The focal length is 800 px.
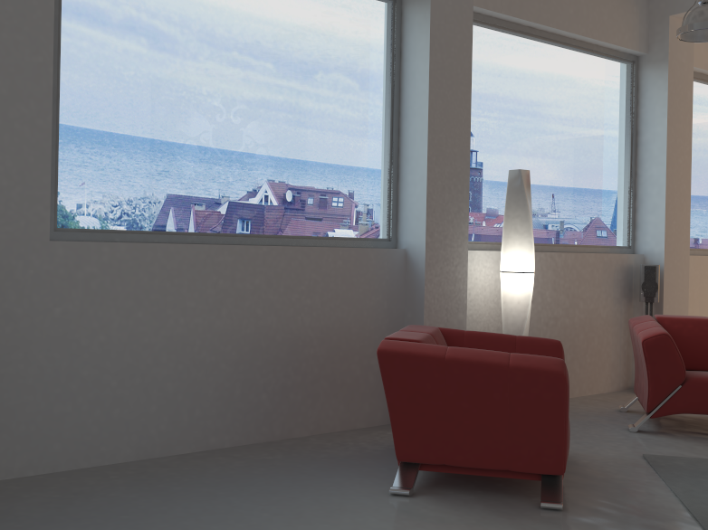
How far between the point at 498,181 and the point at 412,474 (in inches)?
117

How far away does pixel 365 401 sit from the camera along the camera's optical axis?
538cm

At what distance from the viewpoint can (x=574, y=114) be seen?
679 centimetres

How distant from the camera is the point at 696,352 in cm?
588

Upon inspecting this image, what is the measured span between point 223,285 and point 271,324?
1.34 ft

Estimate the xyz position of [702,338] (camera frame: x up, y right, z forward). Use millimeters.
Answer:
(-540, 2548, 5900)

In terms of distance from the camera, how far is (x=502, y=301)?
5661mm

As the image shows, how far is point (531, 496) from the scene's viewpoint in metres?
3.95

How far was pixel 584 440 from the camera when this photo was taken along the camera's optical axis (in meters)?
5.16

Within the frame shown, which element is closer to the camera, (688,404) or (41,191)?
(41,191)

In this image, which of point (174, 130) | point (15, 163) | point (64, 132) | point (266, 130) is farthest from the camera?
point (266, 130)

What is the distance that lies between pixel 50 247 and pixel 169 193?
30.9 inches

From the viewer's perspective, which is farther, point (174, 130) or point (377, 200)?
point (377, 200)

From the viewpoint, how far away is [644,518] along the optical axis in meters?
3.65

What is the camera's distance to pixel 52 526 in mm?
3374

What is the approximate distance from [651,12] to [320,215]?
13.0ft

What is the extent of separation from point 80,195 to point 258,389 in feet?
5.08

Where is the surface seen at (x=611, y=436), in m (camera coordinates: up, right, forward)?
(-1.12, 1.68, 5.28)

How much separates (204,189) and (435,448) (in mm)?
2036

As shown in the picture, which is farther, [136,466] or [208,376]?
[208,376]

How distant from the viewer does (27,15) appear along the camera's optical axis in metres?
4.02

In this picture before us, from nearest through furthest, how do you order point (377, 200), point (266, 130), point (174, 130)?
point (174, 130)
point (266, 130)
point (377, 200)

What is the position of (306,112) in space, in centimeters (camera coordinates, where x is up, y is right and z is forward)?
(99, -31, 519)
